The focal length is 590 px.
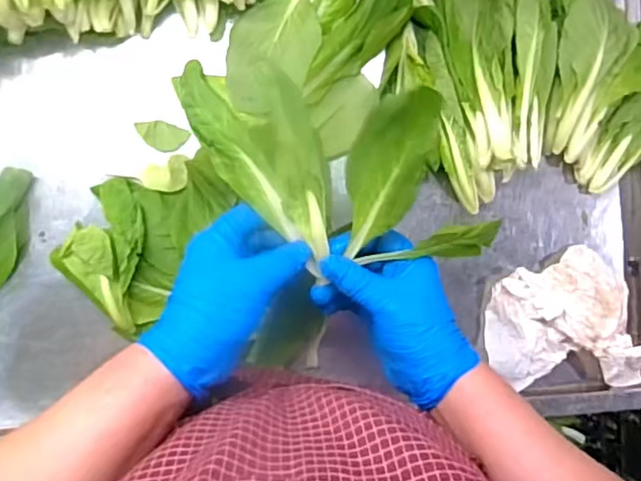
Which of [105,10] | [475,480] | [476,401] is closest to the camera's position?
[475,480]

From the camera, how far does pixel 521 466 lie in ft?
1.270

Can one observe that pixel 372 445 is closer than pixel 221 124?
Yes

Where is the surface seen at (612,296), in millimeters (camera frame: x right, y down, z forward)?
(272, 51, 544)

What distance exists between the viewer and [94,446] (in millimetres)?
340

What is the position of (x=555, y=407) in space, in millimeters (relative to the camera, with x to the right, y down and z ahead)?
(217, 153, 548)

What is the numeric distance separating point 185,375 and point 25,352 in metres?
0.228

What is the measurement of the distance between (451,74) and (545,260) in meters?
0.202

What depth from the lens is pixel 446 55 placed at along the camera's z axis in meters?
0.518

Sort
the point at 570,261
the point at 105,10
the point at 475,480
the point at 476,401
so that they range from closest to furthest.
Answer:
the point at 475,480
the point at 476,401
the point at 105,10
the point at 570,261

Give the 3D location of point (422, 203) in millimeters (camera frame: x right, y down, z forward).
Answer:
(97, -36, 551)

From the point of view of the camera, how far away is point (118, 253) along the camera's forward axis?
0.492 m

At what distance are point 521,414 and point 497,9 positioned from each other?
0.342 metres

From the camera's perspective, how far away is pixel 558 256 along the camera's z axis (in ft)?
1.849

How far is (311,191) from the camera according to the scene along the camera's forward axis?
41.5cm

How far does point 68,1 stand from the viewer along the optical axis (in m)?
0.458

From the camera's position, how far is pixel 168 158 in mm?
529

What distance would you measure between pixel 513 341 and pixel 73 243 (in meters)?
0.398

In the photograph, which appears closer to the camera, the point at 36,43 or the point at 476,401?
the point at 476,401

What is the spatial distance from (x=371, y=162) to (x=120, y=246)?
8.80 inches

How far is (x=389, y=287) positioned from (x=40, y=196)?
12.48 inches

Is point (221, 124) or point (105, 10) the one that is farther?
point (105, 10)

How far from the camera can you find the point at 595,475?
38.4cm
